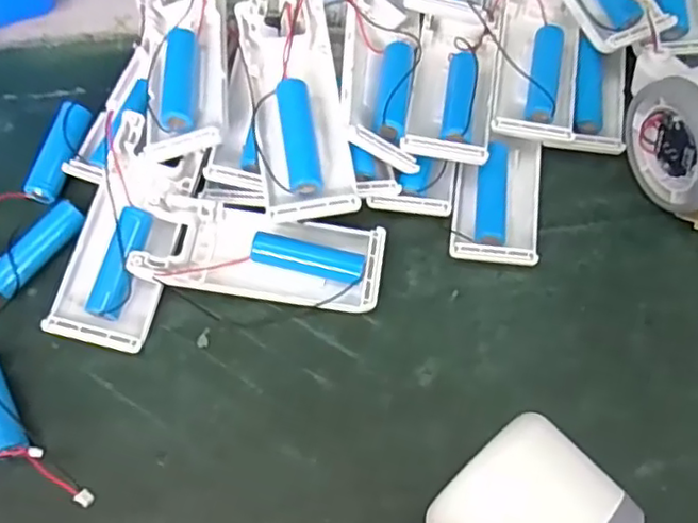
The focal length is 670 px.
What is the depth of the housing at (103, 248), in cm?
29.5
